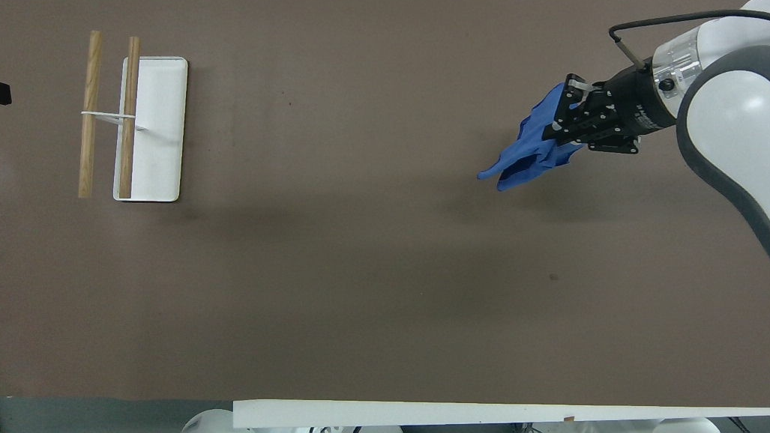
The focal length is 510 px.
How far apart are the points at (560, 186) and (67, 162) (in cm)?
81.2
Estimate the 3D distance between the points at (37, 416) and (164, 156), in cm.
133.2
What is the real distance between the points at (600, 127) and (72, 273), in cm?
86.2
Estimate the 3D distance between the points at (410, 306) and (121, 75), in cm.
61.4
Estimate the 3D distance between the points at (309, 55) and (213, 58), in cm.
15.8
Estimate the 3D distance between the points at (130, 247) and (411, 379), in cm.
49.9
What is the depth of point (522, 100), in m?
0.860
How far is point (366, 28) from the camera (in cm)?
87.5
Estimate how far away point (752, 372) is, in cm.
82.3
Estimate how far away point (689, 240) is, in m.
0.842
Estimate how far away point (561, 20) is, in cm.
87.6
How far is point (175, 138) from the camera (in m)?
0.848
